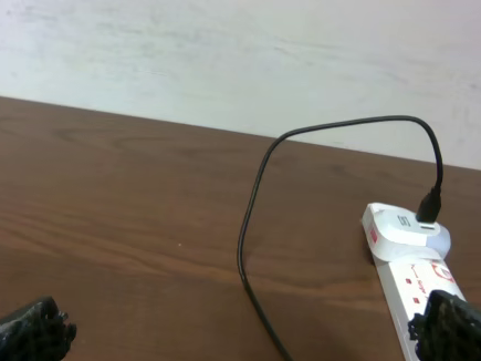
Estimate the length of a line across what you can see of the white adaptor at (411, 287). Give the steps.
True size ≈ 6.3 cm
Edges: (386, 296), (451, 275)
Size in pixels = √((451 − 386)² + (296 − 275)²) = 68 px
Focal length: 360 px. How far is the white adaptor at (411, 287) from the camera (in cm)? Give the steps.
Distance from the camera = focal length × true size / size in pixels = 360 × 6.3 / 68 = 33.4 cm
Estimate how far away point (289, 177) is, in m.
0.499
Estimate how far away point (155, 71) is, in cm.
58.6
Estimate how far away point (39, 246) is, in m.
0.340
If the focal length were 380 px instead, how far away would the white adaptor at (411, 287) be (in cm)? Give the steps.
Distance from the camera = focal length × true size / size in pixels = 380 × 6.3 / 68 = 35.2 cm
